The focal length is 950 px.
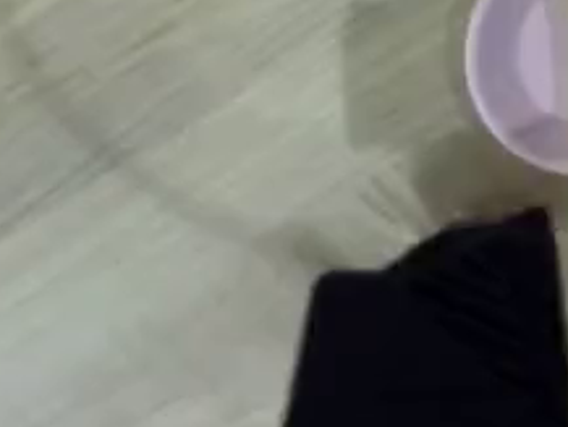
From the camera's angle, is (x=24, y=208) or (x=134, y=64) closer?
(x=134, y=64)

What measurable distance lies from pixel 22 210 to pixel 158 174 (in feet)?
0.148

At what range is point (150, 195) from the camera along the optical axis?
0.323 m

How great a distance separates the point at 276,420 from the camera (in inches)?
13.89

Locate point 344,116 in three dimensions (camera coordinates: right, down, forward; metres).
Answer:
(0.019, -0.031, 0.304)

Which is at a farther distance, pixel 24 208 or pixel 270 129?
pixel 24 208

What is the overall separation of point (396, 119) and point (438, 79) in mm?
19

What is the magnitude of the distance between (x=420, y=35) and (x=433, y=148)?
0.123 ft

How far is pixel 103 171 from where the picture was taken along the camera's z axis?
0.321 m

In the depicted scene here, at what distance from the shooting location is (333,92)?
11.86 inches

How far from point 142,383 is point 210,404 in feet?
0.079

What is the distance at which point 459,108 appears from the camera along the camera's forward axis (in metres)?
0.298

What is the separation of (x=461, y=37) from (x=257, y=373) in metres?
0.138

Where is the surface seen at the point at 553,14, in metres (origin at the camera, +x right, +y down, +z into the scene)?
(0.081, -0.061, 0.279)

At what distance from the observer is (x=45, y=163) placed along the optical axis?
0.322 meters

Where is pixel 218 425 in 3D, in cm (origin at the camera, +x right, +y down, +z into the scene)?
(-2.1, 7.5, 35.6)

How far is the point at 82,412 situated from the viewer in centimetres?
36.0

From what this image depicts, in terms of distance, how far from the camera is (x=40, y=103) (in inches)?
12.37

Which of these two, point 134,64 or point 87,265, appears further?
point 87,265

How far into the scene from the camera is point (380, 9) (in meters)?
0.288

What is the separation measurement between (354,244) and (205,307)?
5.5 centimetres
